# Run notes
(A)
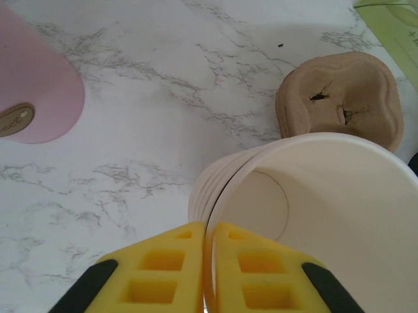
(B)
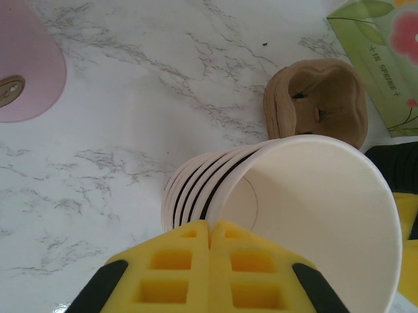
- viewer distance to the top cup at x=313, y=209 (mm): 142
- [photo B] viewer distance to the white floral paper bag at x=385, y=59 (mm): 324
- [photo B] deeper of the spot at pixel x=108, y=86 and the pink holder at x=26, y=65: spot at pixel x=108, y=86
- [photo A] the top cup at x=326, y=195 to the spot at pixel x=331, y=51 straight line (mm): 250
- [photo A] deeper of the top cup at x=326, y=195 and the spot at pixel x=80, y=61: spot at pixel x=80, y=61
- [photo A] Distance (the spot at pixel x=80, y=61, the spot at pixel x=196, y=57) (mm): 130
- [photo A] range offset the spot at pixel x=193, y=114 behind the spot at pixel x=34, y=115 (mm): 86
